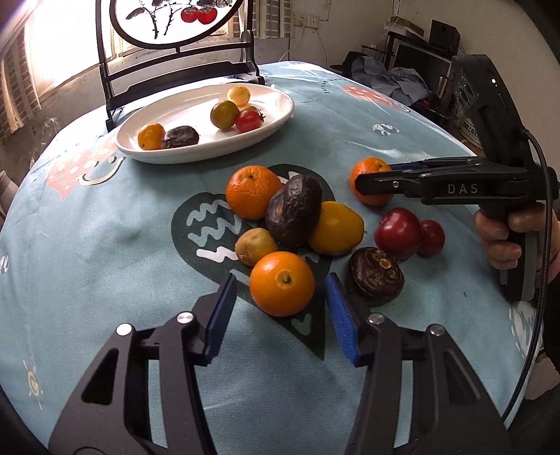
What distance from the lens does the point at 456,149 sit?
299 millimetres

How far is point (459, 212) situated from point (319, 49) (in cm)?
133.5

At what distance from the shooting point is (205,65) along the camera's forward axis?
0.378 meters

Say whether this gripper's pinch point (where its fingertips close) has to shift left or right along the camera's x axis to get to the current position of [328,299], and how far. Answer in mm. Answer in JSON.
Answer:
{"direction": "right", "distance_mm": 26}

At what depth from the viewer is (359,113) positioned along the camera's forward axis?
319 millimetres

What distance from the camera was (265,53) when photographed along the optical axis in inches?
35.22

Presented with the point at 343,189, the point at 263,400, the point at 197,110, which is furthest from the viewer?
the point at 197,110

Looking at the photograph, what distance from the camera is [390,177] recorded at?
5.91 inches

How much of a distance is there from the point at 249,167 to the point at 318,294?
107mm

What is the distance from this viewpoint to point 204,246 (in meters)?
0.153

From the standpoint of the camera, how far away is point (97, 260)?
0.425 feet

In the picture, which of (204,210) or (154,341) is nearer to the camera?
(154,341)

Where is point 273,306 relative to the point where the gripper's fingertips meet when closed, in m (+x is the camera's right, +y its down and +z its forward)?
(-0.003, 0.009, -0.025)

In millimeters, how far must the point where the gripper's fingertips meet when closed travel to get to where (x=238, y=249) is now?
33

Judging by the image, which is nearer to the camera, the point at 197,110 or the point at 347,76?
the point at 197,110

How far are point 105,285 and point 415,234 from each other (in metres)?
0.237

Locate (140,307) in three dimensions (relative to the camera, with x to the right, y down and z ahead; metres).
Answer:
(-0.095, 0.058, 0.115)

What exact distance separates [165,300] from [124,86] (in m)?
1.096

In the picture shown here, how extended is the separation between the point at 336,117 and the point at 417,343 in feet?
1.070

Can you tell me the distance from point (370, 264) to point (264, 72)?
1.983 feet

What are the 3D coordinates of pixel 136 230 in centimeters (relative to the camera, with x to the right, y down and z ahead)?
(-12.2, 0.7, 15.4)

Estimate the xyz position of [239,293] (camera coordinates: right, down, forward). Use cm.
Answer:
(-2.7, 4.6, 13.3)

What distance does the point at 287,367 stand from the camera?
0.103 m

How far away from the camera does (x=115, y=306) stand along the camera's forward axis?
111mm

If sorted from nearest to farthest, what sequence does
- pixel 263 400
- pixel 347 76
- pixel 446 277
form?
pixel 263 400, pixel 446 277, pixel 347 76

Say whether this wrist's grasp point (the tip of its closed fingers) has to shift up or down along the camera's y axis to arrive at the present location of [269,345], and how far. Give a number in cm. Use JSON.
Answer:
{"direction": "down", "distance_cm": 3.7}

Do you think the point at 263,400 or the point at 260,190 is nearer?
the point at 263,400
